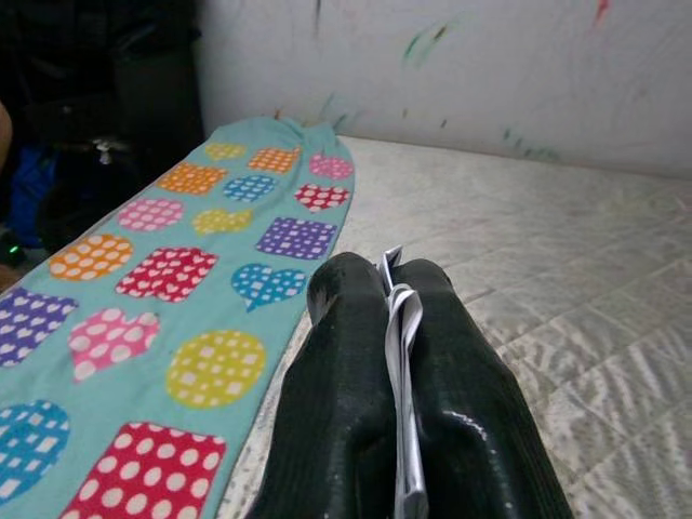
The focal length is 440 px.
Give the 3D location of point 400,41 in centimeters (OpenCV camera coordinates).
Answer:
(14.8, -58.2, 119.3)

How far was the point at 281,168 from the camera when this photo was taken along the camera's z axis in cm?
108.2

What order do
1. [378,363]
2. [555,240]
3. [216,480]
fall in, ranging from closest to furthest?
1. [378,363]
2. [216,480]
3. [555,240]

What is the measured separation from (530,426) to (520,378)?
593 mm

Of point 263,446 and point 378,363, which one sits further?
point 263,446

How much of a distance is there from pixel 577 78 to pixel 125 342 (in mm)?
1201

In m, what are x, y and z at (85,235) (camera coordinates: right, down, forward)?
(-0.481, -0.039, 0.815)

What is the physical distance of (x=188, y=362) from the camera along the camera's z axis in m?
0.591

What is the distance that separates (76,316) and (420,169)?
83.3 centimetres

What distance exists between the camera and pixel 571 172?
3.871 ft

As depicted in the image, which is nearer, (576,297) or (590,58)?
(576,297)

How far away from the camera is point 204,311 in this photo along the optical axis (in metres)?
0.674

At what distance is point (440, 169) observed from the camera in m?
1.154

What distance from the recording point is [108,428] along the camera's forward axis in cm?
50.8

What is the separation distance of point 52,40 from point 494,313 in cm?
112.5

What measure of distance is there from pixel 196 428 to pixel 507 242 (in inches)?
25.87

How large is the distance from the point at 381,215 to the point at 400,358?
0.888 m

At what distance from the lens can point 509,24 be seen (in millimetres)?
1116

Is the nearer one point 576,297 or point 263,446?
point 263,446

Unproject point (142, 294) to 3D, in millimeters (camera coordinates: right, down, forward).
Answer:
(-323, 61, 698)

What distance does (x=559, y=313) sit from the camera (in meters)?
0.714

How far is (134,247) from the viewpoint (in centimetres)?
79.7

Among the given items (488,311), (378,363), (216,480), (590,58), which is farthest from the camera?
(590,58)
